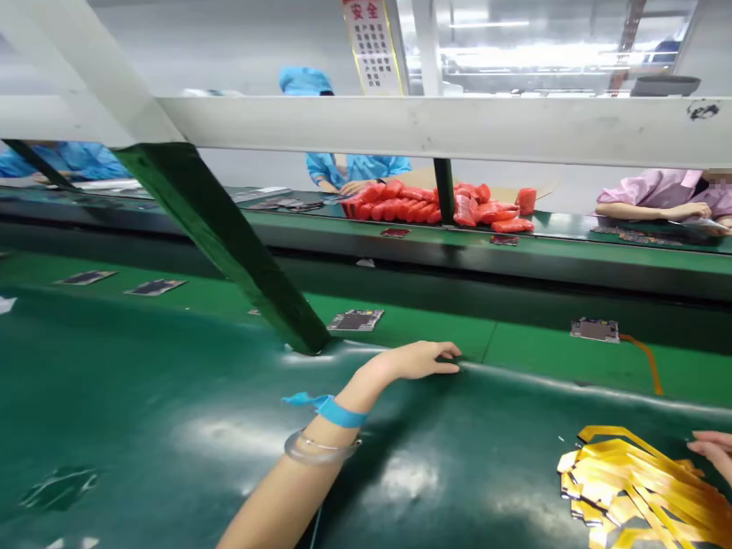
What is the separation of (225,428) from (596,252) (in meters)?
0.878

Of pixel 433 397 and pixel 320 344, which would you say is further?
pixel 320 344

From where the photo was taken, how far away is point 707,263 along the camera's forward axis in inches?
17.01

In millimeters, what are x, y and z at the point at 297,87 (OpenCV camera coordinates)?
(-221, -909, 1228)

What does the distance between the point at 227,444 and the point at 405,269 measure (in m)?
0.508

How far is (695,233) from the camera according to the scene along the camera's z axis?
1.982 ft

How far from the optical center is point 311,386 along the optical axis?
528mm

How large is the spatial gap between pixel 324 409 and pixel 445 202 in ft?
2.571

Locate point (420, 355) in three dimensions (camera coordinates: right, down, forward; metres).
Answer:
(0.067, 0.141, 0.371)

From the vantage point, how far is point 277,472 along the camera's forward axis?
12.94 inches

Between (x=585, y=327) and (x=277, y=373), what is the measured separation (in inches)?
22.06

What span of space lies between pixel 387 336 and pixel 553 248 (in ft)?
1.828

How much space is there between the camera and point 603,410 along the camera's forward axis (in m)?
0.287

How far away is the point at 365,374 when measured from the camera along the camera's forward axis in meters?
0.356

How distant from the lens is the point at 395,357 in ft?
1.180

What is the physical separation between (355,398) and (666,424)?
40.8 centimetres

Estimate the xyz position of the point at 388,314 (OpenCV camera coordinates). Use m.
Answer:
(0.045, 0.111, 0.627)

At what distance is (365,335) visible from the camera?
0.585 metres

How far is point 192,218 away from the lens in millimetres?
390
